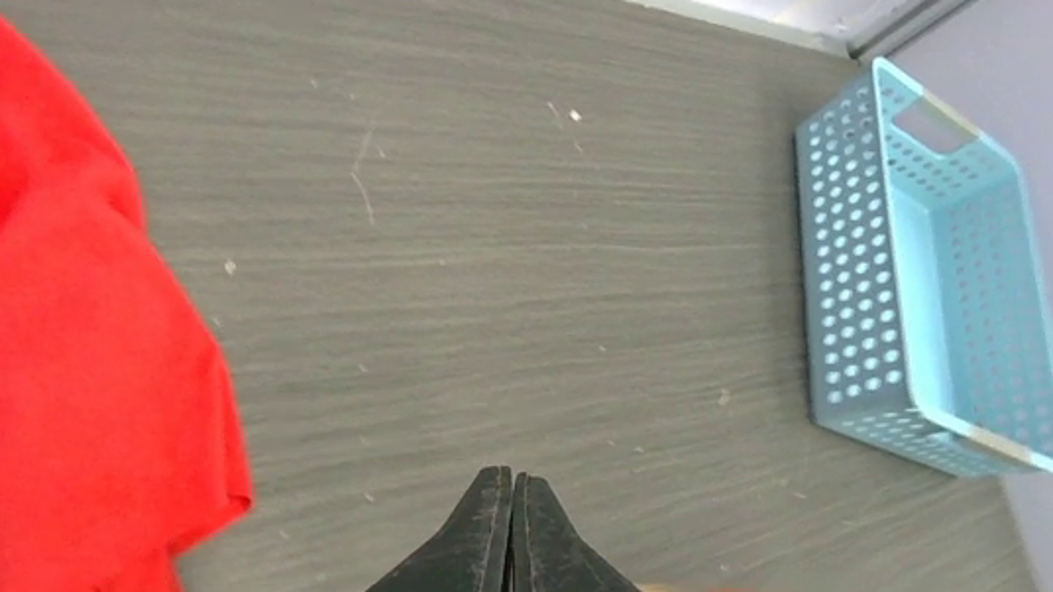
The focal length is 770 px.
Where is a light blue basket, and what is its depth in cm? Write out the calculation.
Pixel: (936, 366)
Edges: (922, 86), (945, 471)
Size in the image = sqrt((945 - 922)**2 + (471 - 86)**2) = 386 px
Actual size ~ 30.7 cm
Distance = focal length * actual size / size in the image = 770 * 30.7 / 386 = 61.2 cm
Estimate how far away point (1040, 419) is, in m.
0.60
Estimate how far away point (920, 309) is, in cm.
67.5
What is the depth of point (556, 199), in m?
0.48
